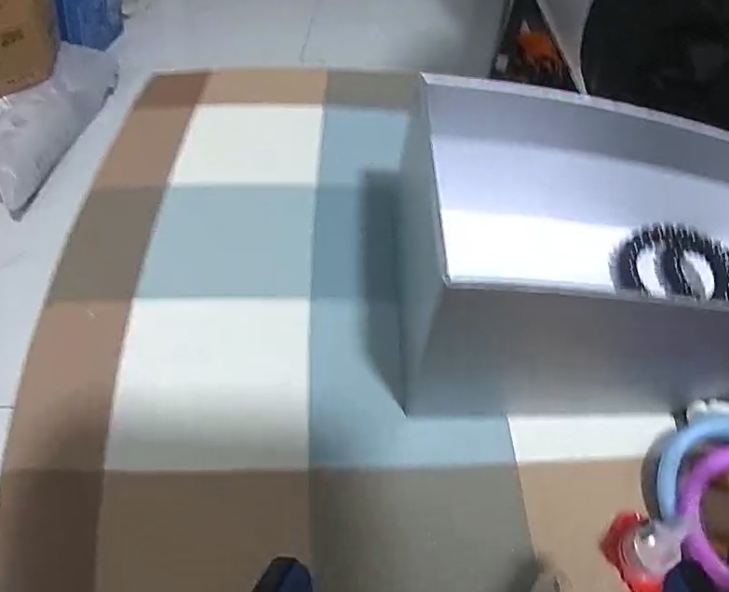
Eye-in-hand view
### Estimate depth: pixel (343, 299).
It's about 20.3 cm away.

### In this picture, how far from the camera is pixel (130, 36)?
That's 120.9 cm.

### Which is the more faraway one, pixel (432, 277) or pixel (200, 419)?
I'd go with pixel (200, 419).

